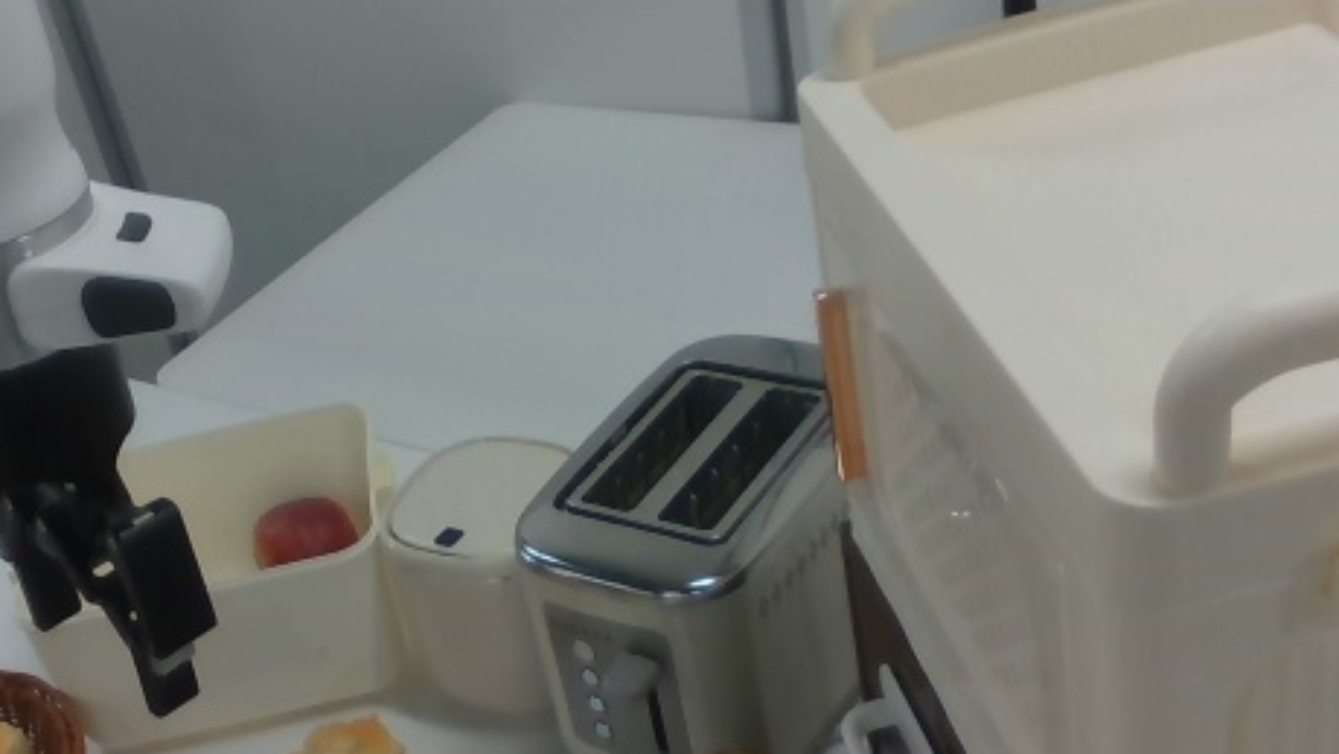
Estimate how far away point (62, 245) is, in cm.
61.9
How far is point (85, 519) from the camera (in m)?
0.674
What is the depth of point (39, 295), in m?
0.616
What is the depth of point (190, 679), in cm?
71.3
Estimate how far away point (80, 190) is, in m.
0.633
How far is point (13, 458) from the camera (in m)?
0.655
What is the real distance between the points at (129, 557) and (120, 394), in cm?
6.6
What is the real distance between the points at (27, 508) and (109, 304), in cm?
12.6
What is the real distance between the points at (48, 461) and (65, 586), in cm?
13.7
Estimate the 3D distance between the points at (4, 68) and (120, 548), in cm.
17.9
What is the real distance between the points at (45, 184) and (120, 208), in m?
0.041
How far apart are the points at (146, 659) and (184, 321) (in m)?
0.152
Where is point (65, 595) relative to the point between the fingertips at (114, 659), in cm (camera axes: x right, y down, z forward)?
-2.7, -2.5, 2.6
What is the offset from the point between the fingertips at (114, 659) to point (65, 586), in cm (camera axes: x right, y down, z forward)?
-2.6, -2.9, 2.4
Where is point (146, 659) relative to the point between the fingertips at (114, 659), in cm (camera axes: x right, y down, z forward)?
2.3, -0.7, -5.4
